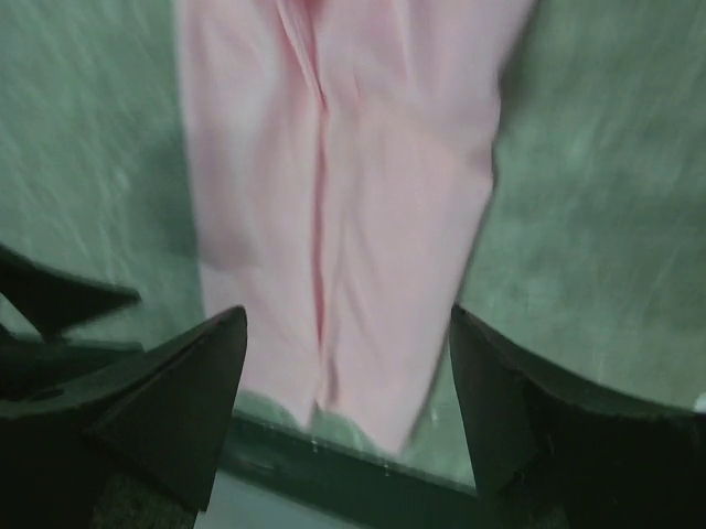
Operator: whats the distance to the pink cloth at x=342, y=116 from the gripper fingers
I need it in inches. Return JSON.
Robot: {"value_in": 6}
